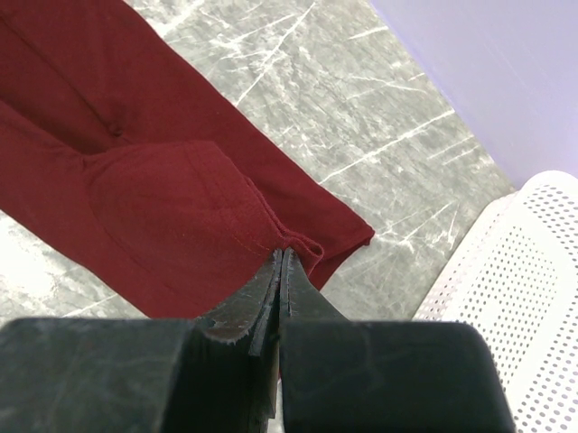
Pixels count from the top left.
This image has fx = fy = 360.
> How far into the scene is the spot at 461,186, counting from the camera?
Approximately 0.495 metres.
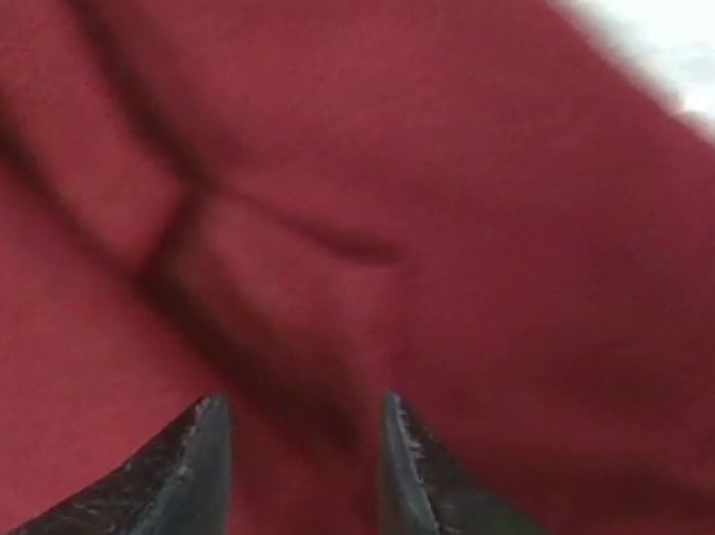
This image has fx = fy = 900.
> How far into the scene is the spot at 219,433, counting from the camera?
Approximately 0.150 metres.
